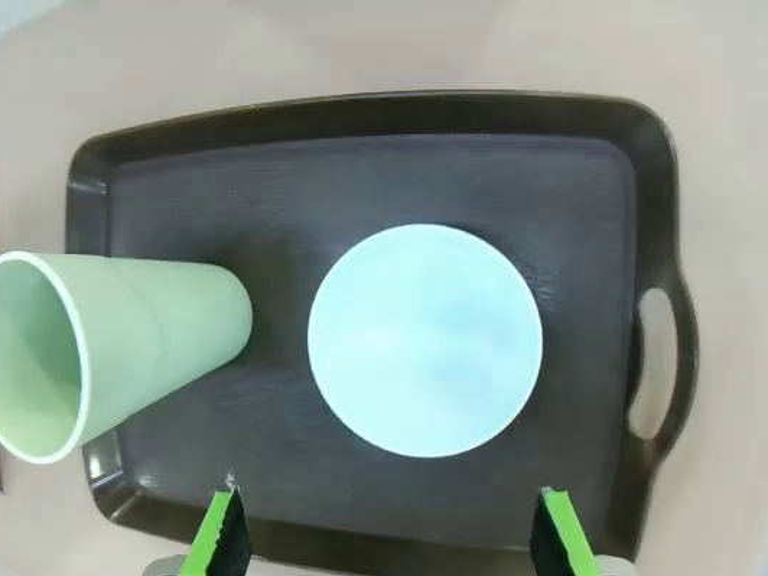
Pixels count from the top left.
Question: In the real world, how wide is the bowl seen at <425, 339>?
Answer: Something like 11.2cm.

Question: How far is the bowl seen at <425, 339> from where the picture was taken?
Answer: Maybe 25.7cm.

